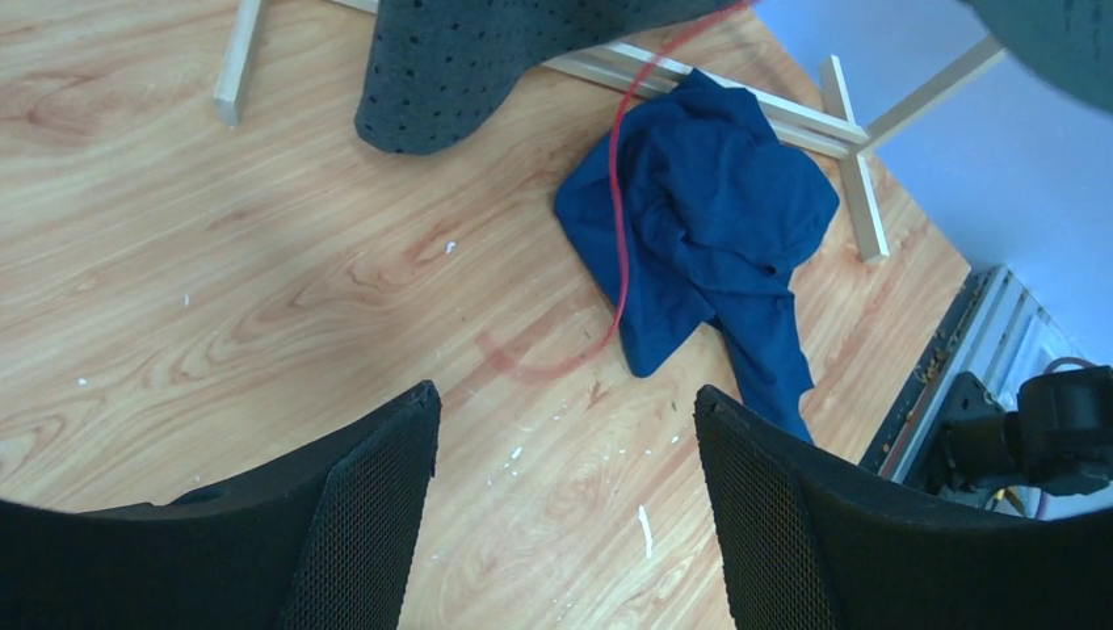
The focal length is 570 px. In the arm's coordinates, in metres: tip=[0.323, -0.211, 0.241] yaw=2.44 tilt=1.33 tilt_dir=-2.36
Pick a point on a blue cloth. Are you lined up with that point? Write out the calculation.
Blue cloth: at (729, 196)
Where the gripper would land, going straight down: (428, 499)
Offset right in the picture ~ 0.205 m
Offset up in the picture ~ 0.250 m
Picture right, in the arm's axes = (cos(yaw), sin(yaw)) = (cos(2.44), sin(2.44)) = (-0.764, 0.645)
Picture up, in the arm's axes = (-sin(yaw), cos(yaw)) = (-0.645, -0.764)
Move = offset right * picture right + offset up * picture up = 0.205 * (-0.764, 0.645) + 0.250 * (-0.645, -0.764) = (-0.318, -0.059) m
Target = tip + move = (0.323, -0.211) + (-0.318, -0.059) = (0.005, -0.270) m
Length of the move = sqrt((-0.318)**2 + (-0.059)**2) = 0.323 m
Lined up (within 0.02 m)? 0.323 >= 0.02, so no
